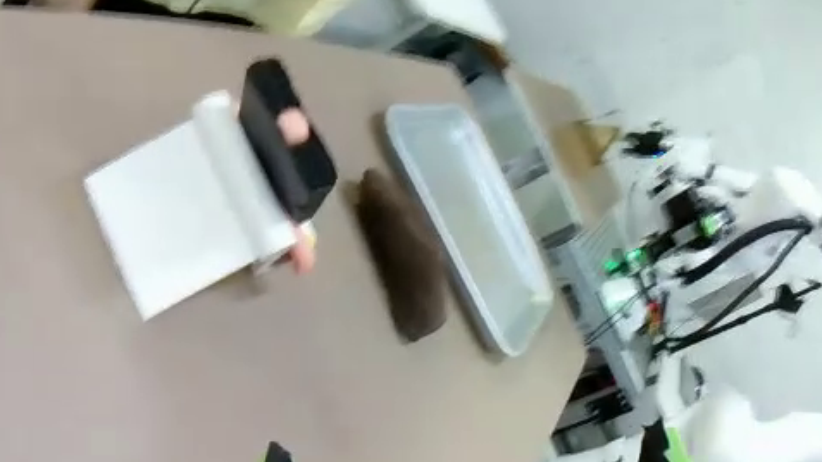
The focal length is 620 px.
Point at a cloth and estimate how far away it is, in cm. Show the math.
Pixel: (398, 264)
Edge pixels: (373, 170), (432, 332)
Size in pixels = sqrt((432 - 373)^2 + (332 - 170)^2) = 172 px
True size: about 18.1 cm
Distance from the camera = focal length * true size / size in pixels = 620 * 18.1 / 172 = 65.2 cm
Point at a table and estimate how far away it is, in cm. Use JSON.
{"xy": [35, 419], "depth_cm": 27.5}
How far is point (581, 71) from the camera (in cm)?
384.1
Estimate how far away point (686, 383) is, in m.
2.662
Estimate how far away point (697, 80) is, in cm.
358.9
